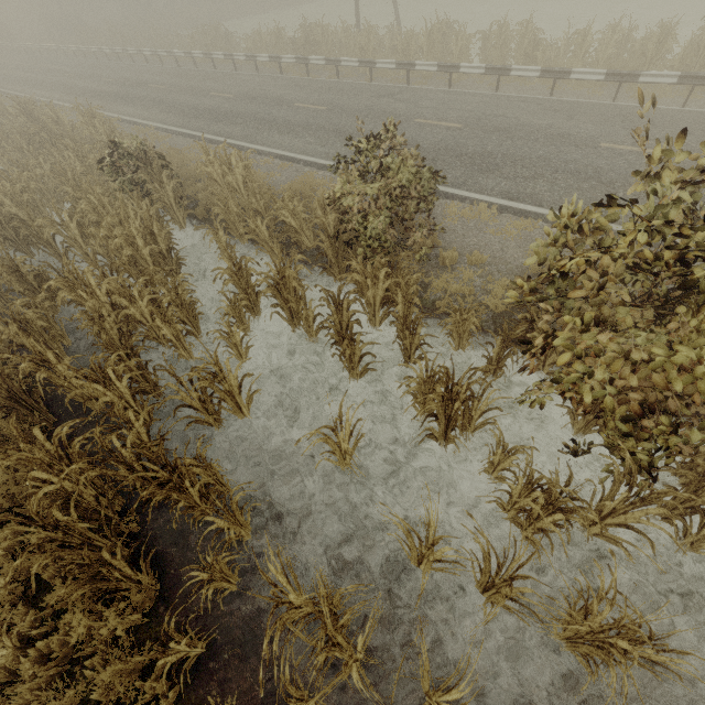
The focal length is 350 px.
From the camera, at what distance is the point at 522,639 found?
396 centimetres

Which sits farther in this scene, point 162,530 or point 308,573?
point 162,530

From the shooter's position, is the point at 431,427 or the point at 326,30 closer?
the point at 431,427

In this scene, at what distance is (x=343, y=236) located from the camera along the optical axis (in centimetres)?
713

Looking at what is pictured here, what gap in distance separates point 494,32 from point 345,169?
45.4 feet

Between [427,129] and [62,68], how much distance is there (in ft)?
107

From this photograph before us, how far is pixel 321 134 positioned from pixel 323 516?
1262 cm

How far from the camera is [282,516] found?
5043 millimetres

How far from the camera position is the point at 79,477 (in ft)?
14.0

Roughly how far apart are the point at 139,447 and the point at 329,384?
308 cm

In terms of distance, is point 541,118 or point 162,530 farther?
point 541,118

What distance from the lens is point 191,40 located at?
22.9 meters

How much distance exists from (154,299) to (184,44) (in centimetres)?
3083

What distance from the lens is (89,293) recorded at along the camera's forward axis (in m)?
6.60

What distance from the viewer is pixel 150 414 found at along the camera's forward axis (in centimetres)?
598

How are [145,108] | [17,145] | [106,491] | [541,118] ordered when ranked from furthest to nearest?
[145,108] > [17,145] > [541,118] > [106,491]

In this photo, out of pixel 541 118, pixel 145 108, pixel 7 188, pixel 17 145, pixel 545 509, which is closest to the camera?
pixel 545 509

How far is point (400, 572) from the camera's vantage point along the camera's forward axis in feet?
14.7

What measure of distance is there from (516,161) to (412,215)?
4.60m

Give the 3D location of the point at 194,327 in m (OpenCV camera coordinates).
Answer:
(-3.27, -0.51, 7.29)

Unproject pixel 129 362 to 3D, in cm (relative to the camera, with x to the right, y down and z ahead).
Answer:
(-354, 17, 559)

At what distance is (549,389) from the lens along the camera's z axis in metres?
4.54
